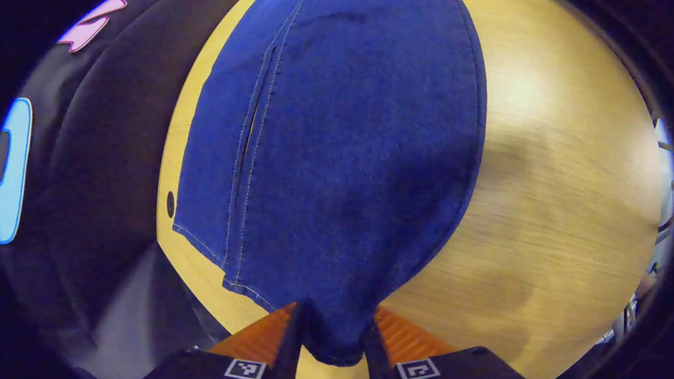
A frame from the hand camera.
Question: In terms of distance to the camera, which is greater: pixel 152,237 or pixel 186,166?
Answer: Pixel 152,237 is further.

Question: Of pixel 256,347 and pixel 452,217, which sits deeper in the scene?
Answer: Pixel 452,217 is the more distant one.

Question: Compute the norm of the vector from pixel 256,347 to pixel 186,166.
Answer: Close to 0.306 metres.

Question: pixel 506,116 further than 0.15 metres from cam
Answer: no

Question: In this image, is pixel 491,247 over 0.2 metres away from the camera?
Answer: no

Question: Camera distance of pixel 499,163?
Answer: Roughly 0.095 metres from the viewpoint.

